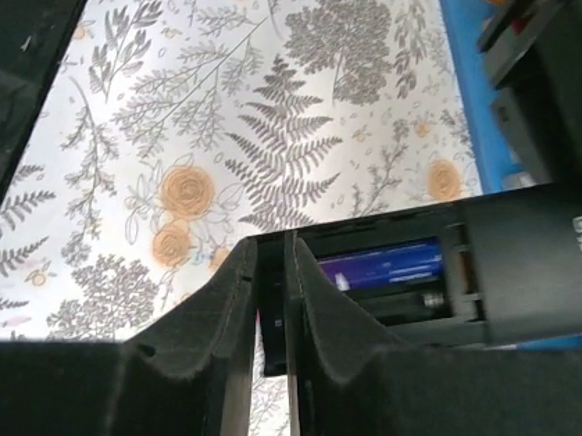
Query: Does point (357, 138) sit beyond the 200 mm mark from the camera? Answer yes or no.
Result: Yes.
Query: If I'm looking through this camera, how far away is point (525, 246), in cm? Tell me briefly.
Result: The camera sees point (525, 246) at a depth of 14 cm.
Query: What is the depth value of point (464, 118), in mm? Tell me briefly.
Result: Seen from the camera, point (464, 118) lies at a depth of 518 mm.
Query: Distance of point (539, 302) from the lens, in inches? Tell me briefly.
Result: In this image, the depth of point (539, 302) is roughly 5 in.
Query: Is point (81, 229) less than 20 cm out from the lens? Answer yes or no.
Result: No.
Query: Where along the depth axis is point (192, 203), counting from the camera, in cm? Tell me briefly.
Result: The range from the camera to point (192, 203) is 40 cm.
